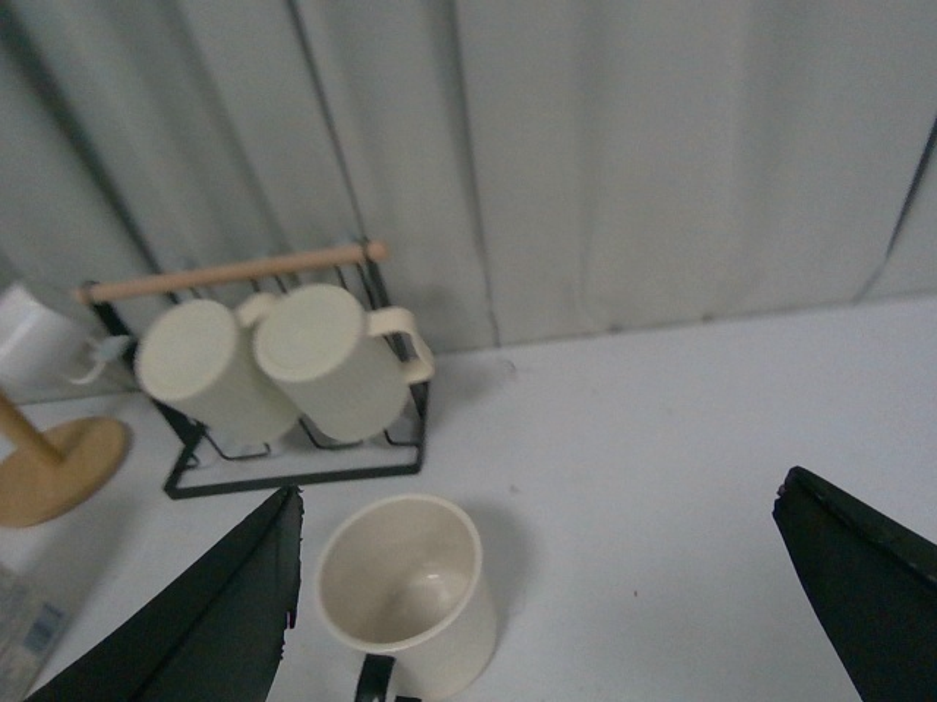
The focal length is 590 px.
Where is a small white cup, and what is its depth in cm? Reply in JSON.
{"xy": [196, 366], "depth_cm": 37.8}
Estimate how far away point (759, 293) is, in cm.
53.1
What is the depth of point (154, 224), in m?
0.48
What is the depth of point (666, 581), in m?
0.37
